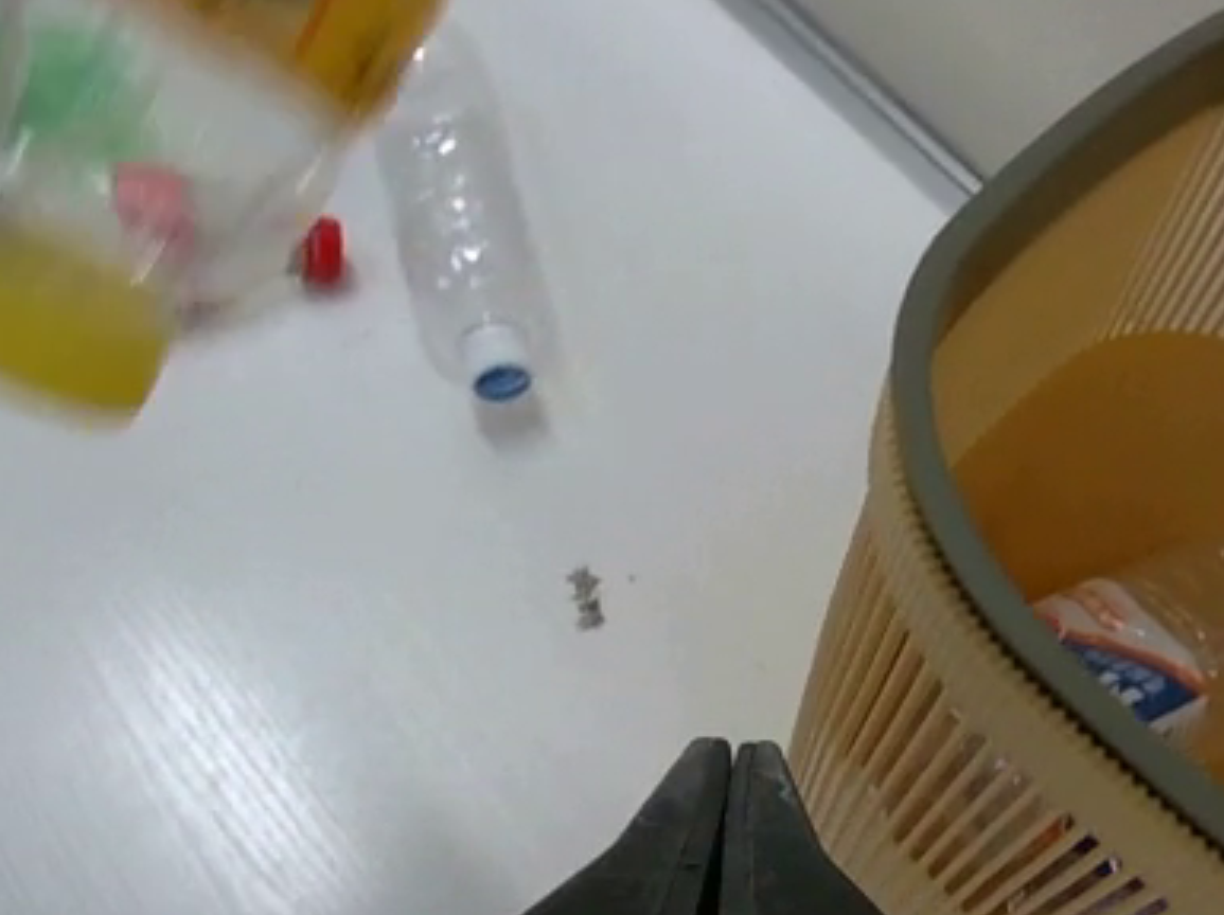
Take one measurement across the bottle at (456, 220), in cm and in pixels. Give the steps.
Real size ≈ 6.1 cm
Edges: (398, 235), (518, 206)
Size in pixels = sqrt((518 - 398)^2 + (235 - 206)^2) = 123 px
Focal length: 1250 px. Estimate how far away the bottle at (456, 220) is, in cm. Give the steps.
Depth = focal length * real size / size in pixels = 1250 * 6.1 / 123 = 62.0 cm
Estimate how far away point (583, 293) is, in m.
0.620
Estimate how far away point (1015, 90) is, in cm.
68.7
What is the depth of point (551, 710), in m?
0.506
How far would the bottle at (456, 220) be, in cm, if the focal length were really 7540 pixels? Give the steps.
Depth = focal length * real size / size in pixels = 7540 * 6.1 / 123 = 373.9 cm
